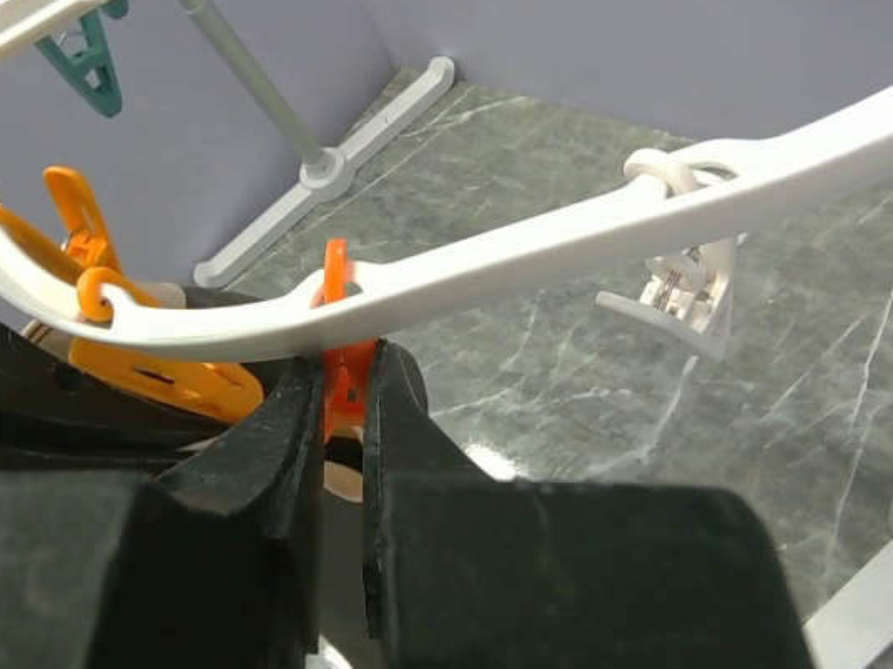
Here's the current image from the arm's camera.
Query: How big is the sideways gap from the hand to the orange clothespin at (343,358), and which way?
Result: About 0.001m to the left, I think.
